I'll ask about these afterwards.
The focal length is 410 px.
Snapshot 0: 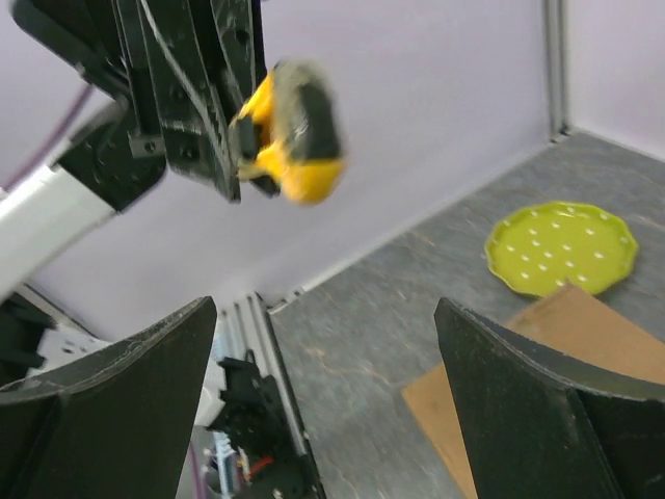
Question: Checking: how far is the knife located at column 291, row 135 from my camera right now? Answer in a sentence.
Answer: It's 90 mm away.

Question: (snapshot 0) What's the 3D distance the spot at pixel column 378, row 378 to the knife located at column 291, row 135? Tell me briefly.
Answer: Around 547 mm.

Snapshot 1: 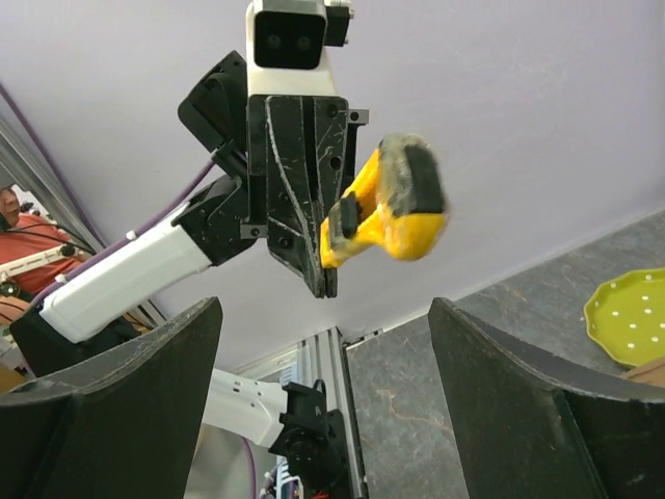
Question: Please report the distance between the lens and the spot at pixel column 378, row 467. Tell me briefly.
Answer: Maybe 556 mm.

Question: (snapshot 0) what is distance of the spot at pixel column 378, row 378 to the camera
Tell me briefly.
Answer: Roughly 589 mm from the viewpoint.

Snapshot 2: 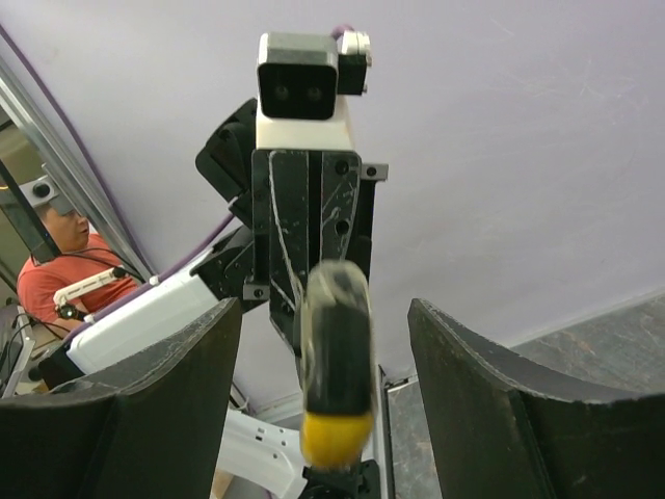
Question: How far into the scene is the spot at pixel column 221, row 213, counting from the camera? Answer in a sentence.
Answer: The camera is 698 mm from the spot at pixel column 221, row 213.

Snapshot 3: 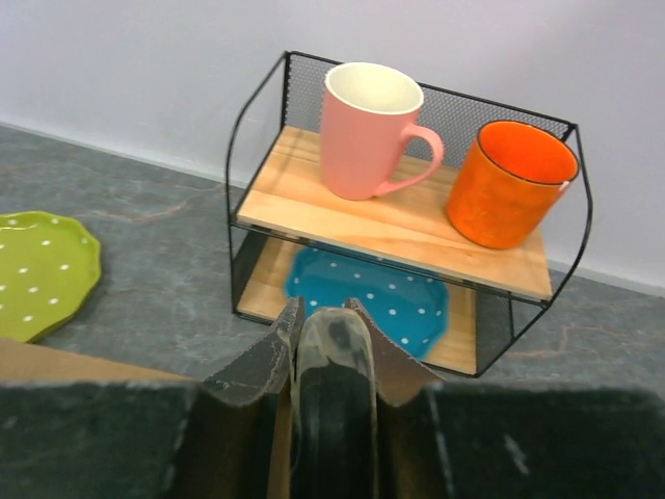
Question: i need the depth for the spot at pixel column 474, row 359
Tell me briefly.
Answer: 477 mm or so.

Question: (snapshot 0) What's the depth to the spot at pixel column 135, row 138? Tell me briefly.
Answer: Around 218 mm.

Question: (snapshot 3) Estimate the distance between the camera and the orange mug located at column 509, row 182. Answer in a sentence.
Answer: The orange mug located at column 509, row 182 sits about 317 mm away.

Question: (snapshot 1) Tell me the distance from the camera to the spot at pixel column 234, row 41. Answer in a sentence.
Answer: It's 604 mm away.

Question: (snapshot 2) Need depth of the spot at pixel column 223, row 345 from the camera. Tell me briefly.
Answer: Around 125 mm.

